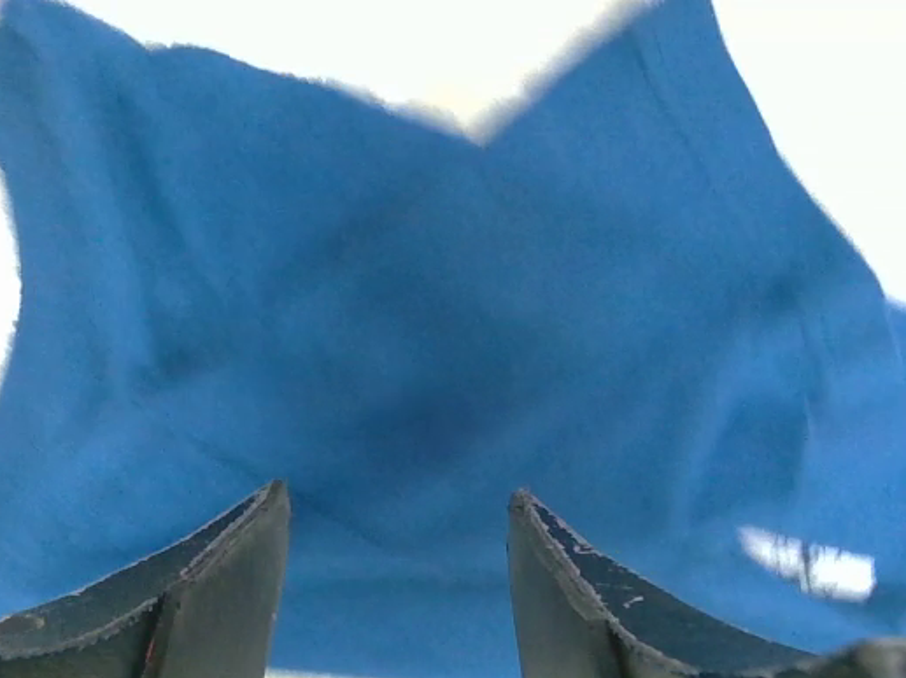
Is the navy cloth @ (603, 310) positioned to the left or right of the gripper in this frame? My answer: right.
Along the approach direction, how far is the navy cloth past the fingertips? About 8.6 cm, forward only.
